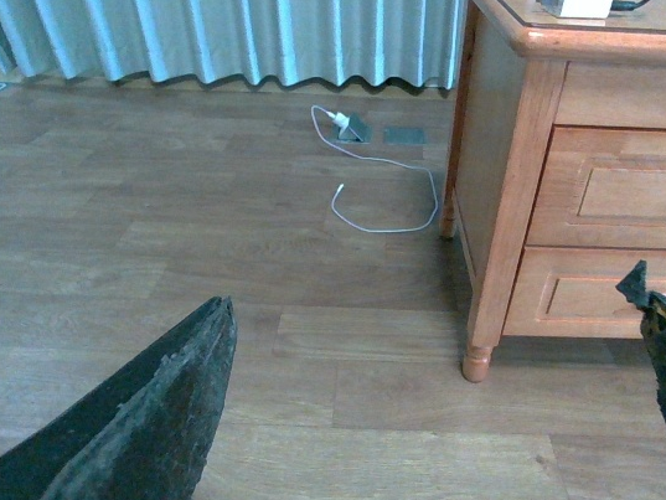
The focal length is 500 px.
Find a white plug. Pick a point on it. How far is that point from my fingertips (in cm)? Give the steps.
Where the fingertips would meet: at (433, 307), depth ≈ 10.2 cm
White plug: at (563, 0), depth ≈ 44.0 cm
Forward = object depth − fingertip depth = 44.0 − 10.2 = 33.8 cm
Right of the fingertips ≈ 15.1 cm
Down from the fingertips ≈ -21.3 cm
Total distance = √(forward² + right² + down²) = √(33.8² + 15.1² + (-21.3)²) = 42.7 cm
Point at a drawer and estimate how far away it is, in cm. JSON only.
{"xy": [619, 189], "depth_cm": 52.6}
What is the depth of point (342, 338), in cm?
79.9
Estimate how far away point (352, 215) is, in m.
1.09
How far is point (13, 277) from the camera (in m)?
0.90
